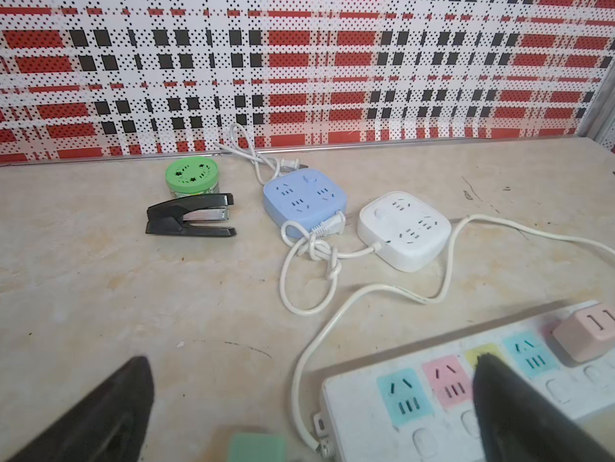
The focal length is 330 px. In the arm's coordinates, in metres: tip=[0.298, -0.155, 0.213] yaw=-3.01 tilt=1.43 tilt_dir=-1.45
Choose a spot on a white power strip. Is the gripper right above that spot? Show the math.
White power strip: pixel (444, 407)
Where the gripper would land: below the picture
Error right in the picture ≈ 0.113 m
Error up in the picture ≈ 0.071 m
Picture right, in the arm's axes = (cos(yaw), sin(yaw)) = (cos(-3.01), sin(-3.01)) = (-0.991, -0.131)
Picture up, in the arm's axes = (-sin(yaw), cos(yaw)) = (0.131, -0.991)
Move = error right × picture right + error up × picture up = 0.113 × (-0.991, -0.131) + 0.071 × (0.131, -0.991) = (-0.103, -0.085) m
New position = tip + move = (0.298, -0.155) + (-0.103, -0.085) = (0.195, -0.240) m
Length of the move = √((-0.103)² + (-0.085)²) = 0.134 m
Lined up (within 0.02 m)? 0.134 ≥ 0.02, so no
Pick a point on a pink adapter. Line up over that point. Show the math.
Pink adapter: pixel (591, 332)
Where the gripper would land: below the picture
Error right in the picture ≈ 0.229 m
Error up in the picture ≈ 0.103 m
Picture right, in the arm's axes = (cos(yaw), sin(yaw)) = (cos(-3.01), sin(-3.01)) = (-0.991, -0.131)
Picture up, in the arm's axes = (-sin(yaw), cos(yaw)) = (0.131, -0.991)
Move = error right × picture right + error up × picture up = 0.229 × (-0.991, -0.131) + 0.103 × (0.131, -0.991) = (-0.213, -0.132) m
New position = tip + move = (0.298, -0.155) + (-0.213, -0.132) = (0.085, -0.287) m
Length of the move = √((-0.213)² + (-0.132)²) = 0.251 m
Already lined up (within 0.02 m)? 0.251 ≥ 0.02, so no
